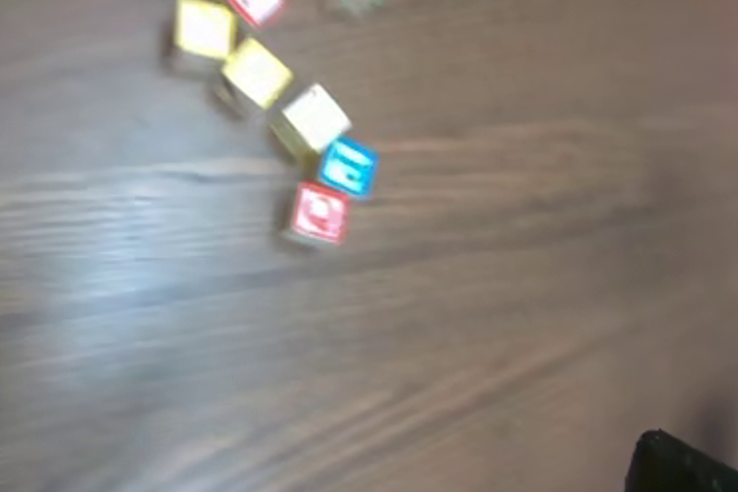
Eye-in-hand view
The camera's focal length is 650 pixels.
Would the yellow block near (258, 74) have to move rightward in the picture to reach its centre?
Answer: yes
If you slide a sheet of paper down over the printed photo from its top edge, which of the blue block near (346, 171) or the yellow block near (258, 74) gets hidden first?
Answer: the yellow block
